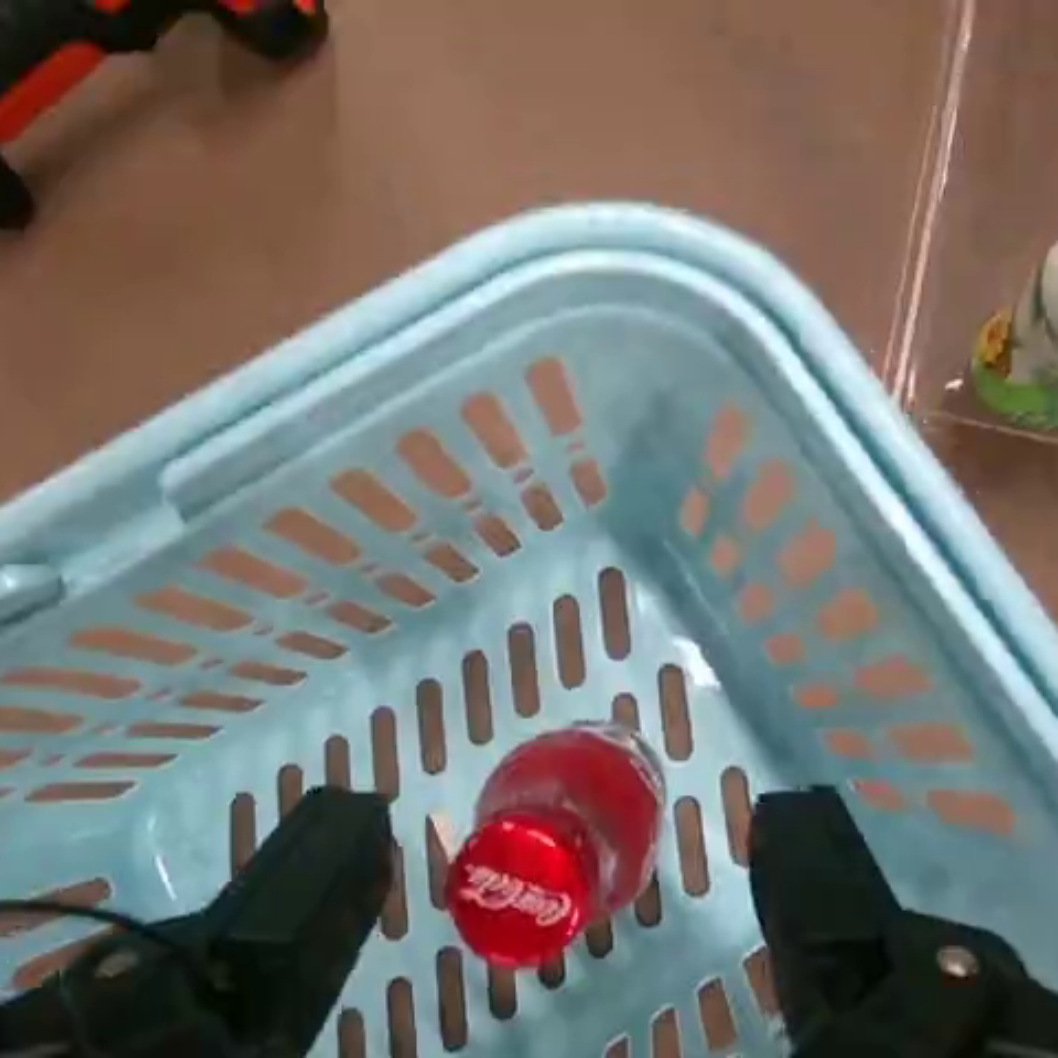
For the red cap at pixel (523, 880), the width is 28 mm.
The depth of the red cap at pixel (523, 880) is 156 mm.
The bottled Coca-Cola at pixel (558, 854) appears at a camera distance of 158 mm.
